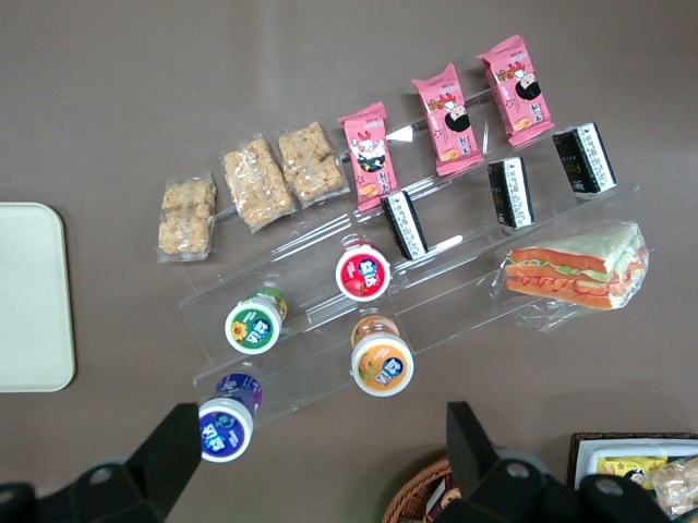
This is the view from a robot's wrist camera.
Depth estimate for the spot at x=531, y=192, please. (in millimetres)
Answer: The camera is 579 mm from the spot at x=531, y=192.
Tell me the distance from the viewpoint to the spot at x=513, y=466. (in millimetres)
Answer: Close to 95 mm.
What is the depth value of the spot at x=254, y=324 in millimetres?
Answer: Approximately 425 mm.
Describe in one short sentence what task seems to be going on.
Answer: A robot seems to be picking or arranging snack items on a clear tiered display stand.
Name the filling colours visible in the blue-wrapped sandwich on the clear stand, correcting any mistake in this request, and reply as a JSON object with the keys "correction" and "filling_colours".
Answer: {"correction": "The sandwich is in clear wrapping, not blue.", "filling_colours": ["orange-red", "green"]}
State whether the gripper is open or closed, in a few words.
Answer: It is open.
